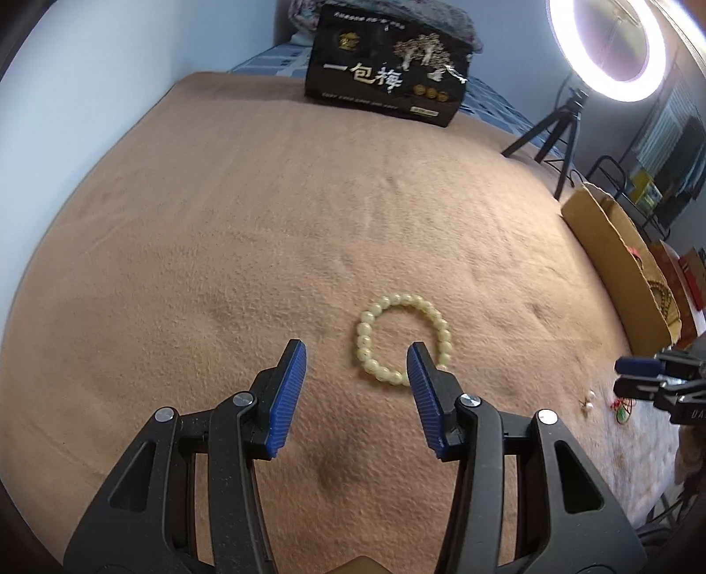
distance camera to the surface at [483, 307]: 18.1 cm
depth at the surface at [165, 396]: 10.7 cm
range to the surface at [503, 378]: 15.2 cm
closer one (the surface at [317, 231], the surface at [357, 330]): the surface at [357, 330]
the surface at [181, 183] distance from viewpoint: 18.7 cm
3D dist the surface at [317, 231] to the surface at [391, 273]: 5.9 cm
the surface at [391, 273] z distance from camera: 18.1 cm
